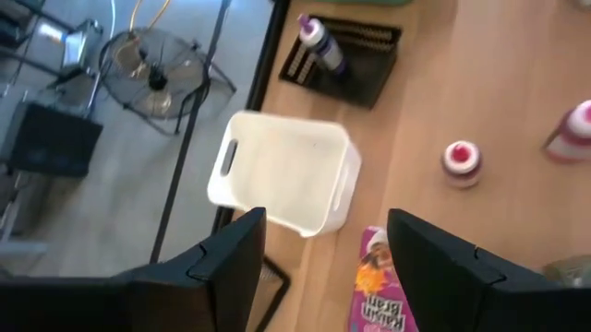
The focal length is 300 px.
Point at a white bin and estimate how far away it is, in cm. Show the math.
Pixel: (292, 173)
Edge pixels: (220, 150), (353, 190)
Apparent size = √((353 - 220)² + (190 - 150)²) = 139 px
Real size ≈ 20.5 cm
Depth = focal length · real size / apparent size = 300 · 20.5 / 139 = 44.2 cm
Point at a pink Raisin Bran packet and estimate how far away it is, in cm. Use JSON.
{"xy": [380, 310], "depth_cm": 32.6}
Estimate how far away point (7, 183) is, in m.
2.376
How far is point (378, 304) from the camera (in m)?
0.329
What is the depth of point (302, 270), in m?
0.426
